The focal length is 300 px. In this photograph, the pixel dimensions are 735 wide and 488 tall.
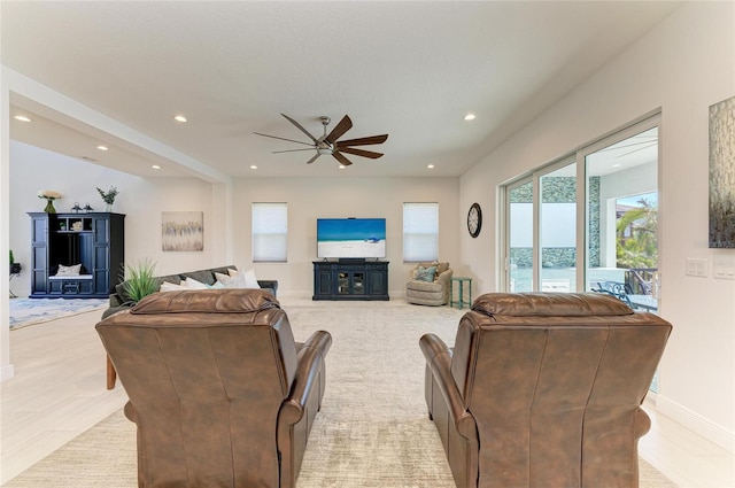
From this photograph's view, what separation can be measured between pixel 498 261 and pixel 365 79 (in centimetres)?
347

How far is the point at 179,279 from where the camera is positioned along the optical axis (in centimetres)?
334

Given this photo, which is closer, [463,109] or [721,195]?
[721,195]

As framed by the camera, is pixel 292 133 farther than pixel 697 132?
Yes

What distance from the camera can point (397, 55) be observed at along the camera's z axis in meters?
2.38

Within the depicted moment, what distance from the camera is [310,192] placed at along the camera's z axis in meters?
6.79

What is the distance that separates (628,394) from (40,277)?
944 centimetres

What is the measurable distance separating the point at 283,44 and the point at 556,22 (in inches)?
75.4

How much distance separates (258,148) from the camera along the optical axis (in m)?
4.71

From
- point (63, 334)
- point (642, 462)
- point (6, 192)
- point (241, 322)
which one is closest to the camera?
point (241, 322)

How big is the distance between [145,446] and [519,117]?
4284 millimetres

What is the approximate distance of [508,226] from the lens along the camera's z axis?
4.69 metres

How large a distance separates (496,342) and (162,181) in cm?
785

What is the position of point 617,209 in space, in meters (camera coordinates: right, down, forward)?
(2.20, -0.30, 2.65)

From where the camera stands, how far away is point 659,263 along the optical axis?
7.06 ft

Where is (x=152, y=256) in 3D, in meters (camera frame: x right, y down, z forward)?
(-4.85, 0.28, 6.76)

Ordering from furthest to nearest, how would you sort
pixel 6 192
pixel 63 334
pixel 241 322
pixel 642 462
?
pixel 63 334 → pixel 6 192 → pixel 642 462 → pixel 241 322

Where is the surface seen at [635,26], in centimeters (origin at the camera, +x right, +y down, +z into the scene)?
(186, -151, 208)

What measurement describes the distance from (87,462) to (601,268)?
158 inches

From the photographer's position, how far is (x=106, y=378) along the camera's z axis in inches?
105

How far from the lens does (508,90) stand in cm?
290

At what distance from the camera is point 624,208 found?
258cm

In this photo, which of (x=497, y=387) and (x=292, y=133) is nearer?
(x=497, y=387)
